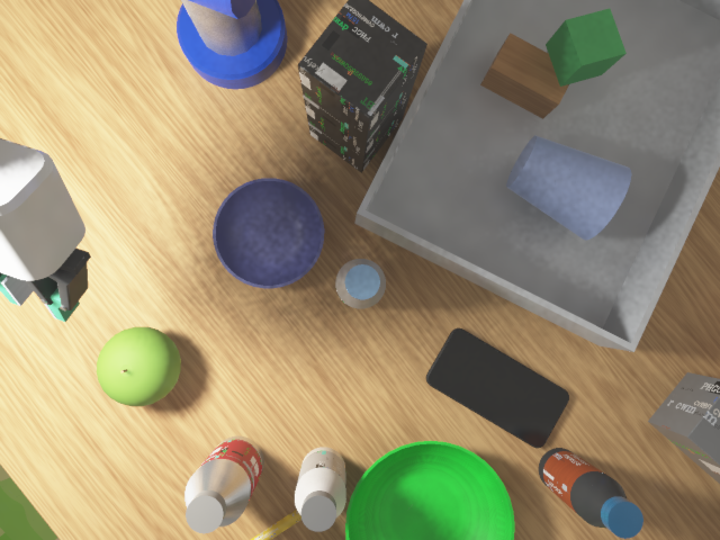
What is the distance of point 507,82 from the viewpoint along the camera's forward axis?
60.3cm

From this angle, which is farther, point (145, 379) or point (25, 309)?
point (25, 309)

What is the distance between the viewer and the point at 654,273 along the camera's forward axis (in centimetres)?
57.7

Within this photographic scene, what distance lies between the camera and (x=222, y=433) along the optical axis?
2.006 feet

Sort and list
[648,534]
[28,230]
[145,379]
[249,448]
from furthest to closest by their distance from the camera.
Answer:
[648,534] > [249,448] > [145,379] > [28,230]

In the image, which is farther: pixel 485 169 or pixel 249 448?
pixel 485 169

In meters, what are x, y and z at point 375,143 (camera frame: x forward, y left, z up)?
(0.567, -0.015, 0.125)

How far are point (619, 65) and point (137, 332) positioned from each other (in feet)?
1.940

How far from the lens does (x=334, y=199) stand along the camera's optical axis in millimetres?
629

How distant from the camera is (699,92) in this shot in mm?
646

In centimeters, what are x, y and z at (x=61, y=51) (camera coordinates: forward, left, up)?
(62.8, 32.7, 23.9)

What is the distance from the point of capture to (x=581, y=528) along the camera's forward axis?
618mm

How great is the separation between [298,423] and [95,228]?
303 mm

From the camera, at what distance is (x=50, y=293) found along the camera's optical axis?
1.305 ft

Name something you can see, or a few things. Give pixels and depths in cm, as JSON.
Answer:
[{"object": "bottle", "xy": [321, 488], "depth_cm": 50.4}, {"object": "box", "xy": [359, 80], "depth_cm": 44.5}, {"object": "bowl", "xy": [268, 233], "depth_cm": 62.1}]

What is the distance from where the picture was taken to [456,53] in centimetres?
64.0

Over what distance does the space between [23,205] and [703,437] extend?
60.2 cm

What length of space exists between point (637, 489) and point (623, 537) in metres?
0.169
